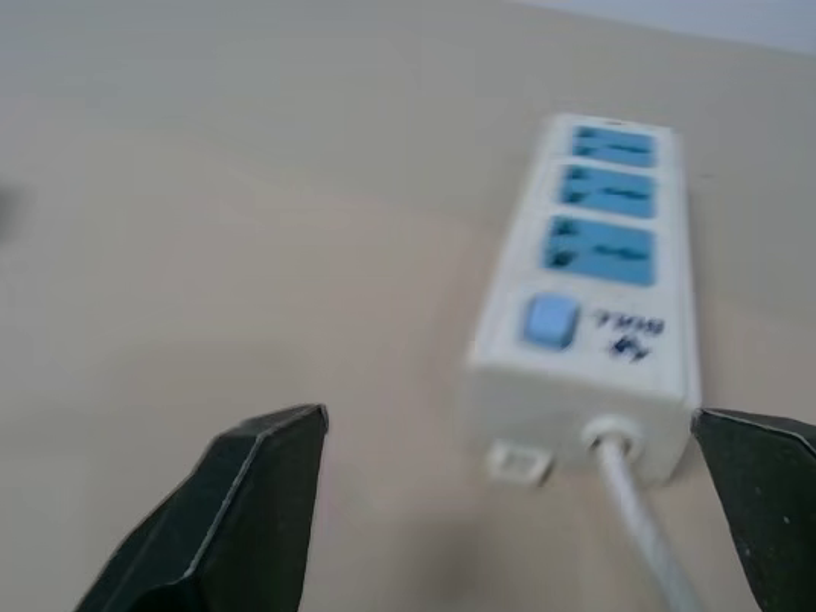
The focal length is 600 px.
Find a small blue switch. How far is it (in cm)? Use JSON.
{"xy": [551, 315], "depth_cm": 15.4}
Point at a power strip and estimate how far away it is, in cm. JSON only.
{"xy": [585, 349], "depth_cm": 15.2}
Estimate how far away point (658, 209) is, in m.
0.205
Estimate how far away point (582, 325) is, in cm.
15.9
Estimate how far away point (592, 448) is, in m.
0.159
